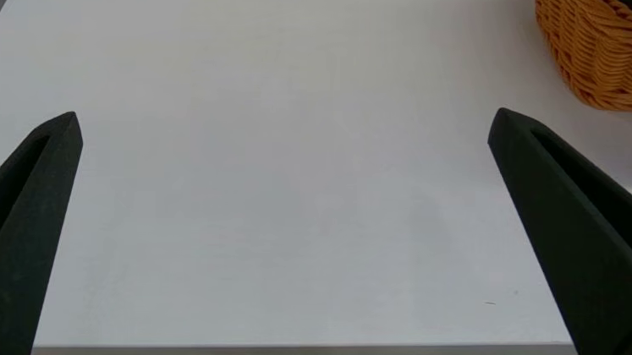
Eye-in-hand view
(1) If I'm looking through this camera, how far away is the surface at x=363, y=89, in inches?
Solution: About 16.1 in
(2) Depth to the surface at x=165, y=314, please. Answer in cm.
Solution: About 28.8 cm
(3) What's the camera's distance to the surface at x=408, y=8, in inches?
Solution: About 18.8 in
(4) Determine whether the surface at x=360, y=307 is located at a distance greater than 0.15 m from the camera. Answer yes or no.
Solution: Yes
